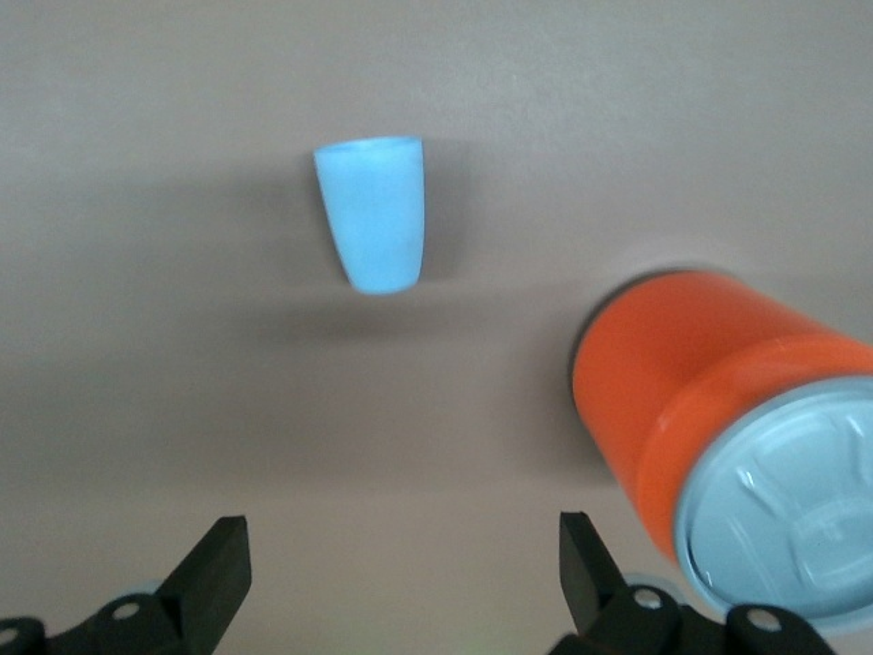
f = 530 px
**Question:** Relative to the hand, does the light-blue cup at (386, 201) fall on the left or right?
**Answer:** That's left.

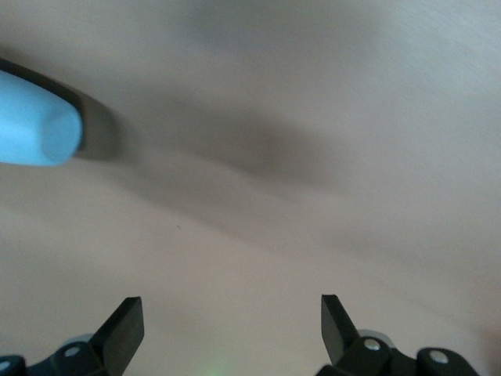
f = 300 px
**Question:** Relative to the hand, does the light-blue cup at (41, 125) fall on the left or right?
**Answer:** That's left.

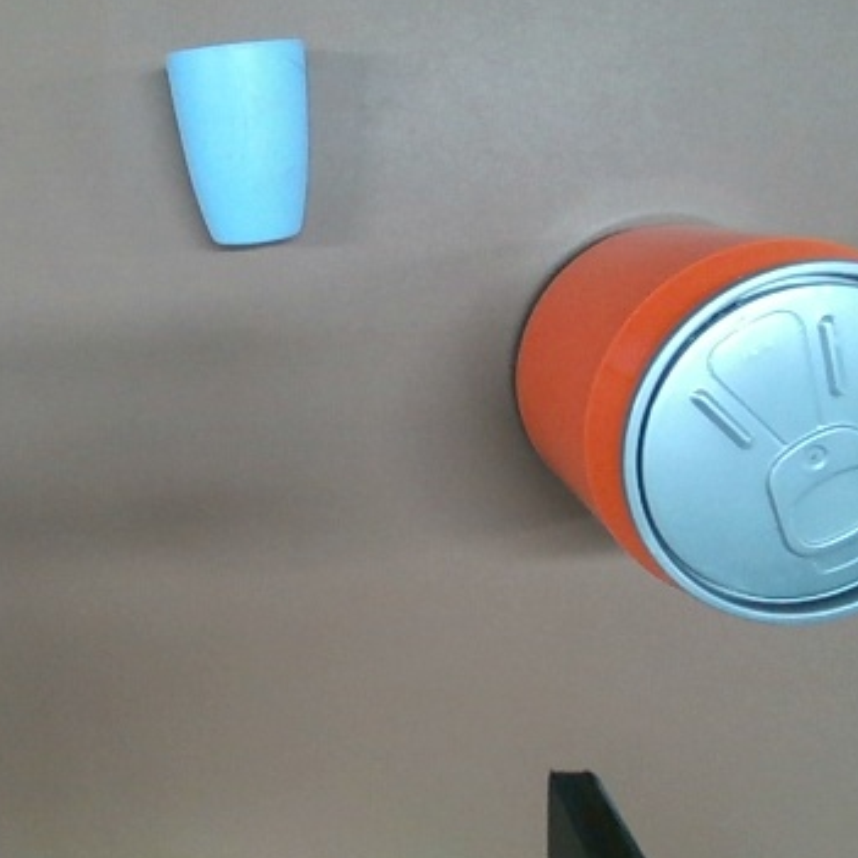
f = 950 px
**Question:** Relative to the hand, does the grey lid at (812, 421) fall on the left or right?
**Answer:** That's right.

